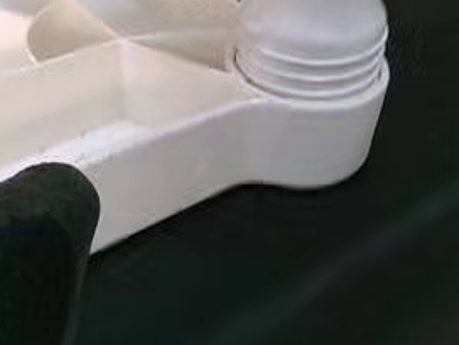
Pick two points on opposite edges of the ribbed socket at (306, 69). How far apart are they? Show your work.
Physical size ≈ 4.8 cm
Opposite edges: (243, 74), (384, 64)
Size in pixels = √((384 − 243)² + (74 − 64)²) = 141 px
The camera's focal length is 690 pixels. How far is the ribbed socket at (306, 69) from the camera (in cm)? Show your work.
Depth = focal length × physical size ÷ size in pixels = 690 × 4.8 ÷ 141 = 23.5 cm
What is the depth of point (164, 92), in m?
0.223
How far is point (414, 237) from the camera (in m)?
0.246
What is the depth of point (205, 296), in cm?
20.4
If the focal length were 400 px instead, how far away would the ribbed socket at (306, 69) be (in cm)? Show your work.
Depth = focal length × physical size ÷ size in pixels = 400 × 4.8 ÷ 141 = 13.6 cm
